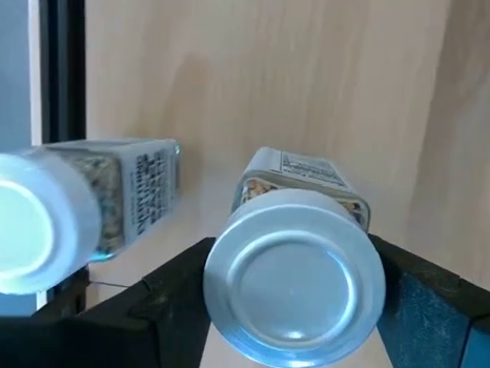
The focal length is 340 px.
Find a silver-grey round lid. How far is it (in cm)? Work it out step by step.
Pixel: (292, 276)
Endpoints: (231, 344), (354, 220)
Size in the image = √((354 − 231)² + (344 − 220)²) = 175 px
Physical size ≈ 4.5 cm
Distance from the camera = focal length × physical size ÷ size in the image = 340 × 4.5 ÷ 175 = 8.7 cm
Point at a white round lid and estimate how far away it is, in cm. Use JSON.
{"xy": [19, 220], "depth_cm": 10.4}
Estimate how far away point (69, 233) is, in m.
0.103
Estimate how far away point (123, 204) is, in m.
0.137
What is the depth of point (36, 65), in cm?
22.8
